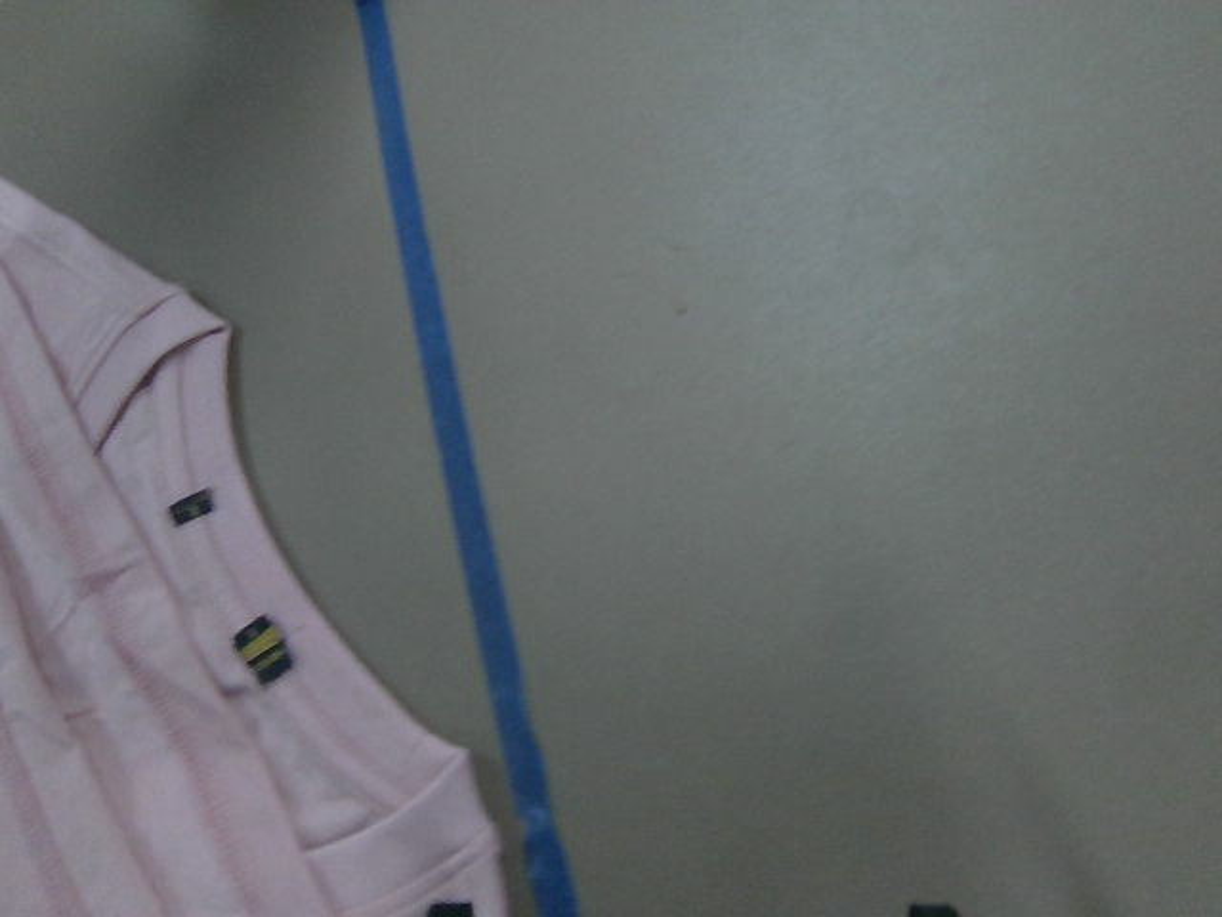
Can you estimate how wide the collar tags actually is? 0.013 m
